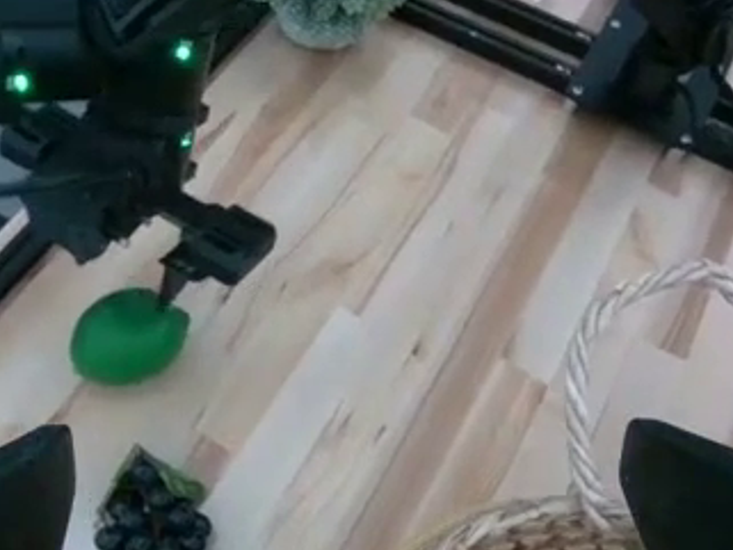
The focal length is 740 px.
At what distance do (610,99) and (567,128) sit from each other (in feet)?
0.15

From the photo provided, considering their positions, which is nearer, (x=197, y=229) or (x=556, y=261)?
(x=197, y=229)

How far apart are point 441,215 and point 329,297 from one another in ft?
0.43

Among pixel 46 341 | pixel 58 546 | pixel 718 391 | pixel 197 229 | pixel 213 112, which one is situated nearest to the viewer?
pixel 58 546

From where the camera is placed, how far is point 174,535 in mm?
457

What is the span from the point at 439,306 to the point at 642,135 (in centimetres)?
28.8

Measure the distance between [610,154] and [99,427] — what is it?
0.52 m

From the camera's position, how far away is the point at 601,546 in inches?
17.27

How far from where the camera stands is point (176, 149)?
417mm

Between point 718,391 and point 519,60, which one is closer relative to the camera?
point 718,391

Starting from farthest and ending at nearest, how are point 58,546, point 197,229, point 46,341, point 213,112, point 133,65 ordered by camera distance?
point 213,112
point 46,341
point 197,229
point 133,65
point 58,546

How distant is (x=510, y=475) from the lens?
551mm

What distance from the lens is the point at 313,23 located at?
676 mm

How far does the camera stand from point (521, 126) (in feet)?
2.40

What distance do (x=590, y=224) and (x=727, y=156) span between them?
0.16m

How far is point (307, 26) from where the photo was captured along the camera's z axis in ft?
2.24

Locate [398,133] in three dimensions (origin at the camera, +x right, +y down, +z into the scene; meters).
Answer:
(0.027, -0.130, 0.708)

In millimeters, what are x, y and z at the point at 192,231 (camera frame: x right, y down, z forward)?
(-104, -26, 438)

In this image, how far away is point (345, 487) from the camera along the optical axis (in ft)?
1.73

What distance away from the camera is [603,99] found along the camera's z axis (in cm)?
73.3

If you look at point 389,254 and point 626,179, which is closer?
point 389,254

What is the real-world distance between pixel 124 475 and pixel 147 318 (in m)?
0.11

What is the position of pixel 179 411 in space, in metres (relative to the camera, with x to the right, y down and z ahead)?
(-0.140, 0.102, 0.536)
